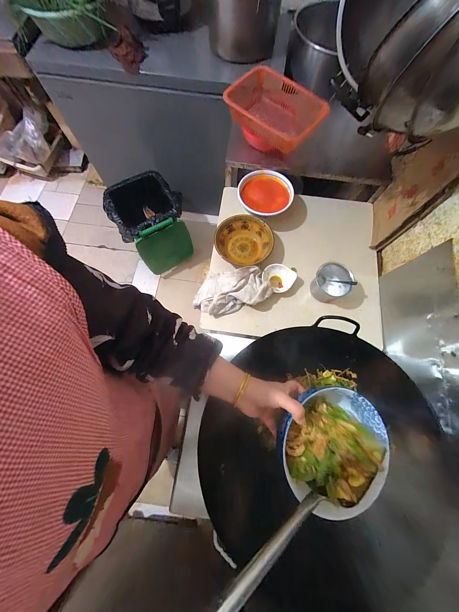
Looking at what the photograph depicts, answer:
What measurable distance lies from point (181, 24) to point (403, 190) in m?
1.014

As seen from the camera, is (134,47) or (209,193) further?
(209,193)

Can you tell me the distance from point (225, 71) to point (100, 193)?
103.1cm

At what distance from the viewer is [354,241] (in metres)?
0.822

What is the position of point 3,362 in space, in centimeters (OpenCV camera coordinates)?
(-14.2, 3.5, 14.3)

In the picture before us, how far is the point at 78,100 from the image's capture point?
951 millimetres

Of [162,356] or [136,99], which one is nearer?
[162,356]

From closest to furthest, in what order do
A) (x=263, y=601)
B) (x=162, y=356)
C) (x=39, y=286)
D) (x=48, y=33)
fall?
(x=39, y=286) → (x=162, y=356) → (x=263, y=601) → (x=48, y=33)

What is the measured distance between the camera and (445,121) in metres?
0.404

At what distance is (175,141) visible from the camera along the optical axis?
1.120m

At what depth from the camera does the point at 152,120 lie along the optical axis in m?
1.011

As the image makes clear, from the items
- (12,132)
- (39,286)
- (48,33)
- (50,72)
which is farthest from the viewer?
(12,132)

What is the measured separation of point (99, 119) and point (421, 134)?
4.080ft

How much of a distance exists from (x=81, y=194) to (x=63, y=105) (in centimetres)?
54.7

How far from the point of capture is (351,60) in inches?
28.09

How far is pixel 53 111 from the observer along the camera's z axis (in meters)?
1.237

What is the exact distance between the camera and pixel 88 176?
4.939 feet

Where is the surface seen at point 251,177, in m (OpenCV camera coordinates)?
(0.079, -0.456, 0.800)

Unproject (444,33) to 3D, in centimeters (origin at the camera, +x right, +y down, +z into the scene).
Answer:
(30.8, -39.1, 32.5)

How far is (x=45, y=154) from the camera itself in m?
1.270

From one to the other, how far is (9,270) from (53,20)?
113.5 centimetres

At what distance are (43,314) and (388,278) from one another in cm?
90.2
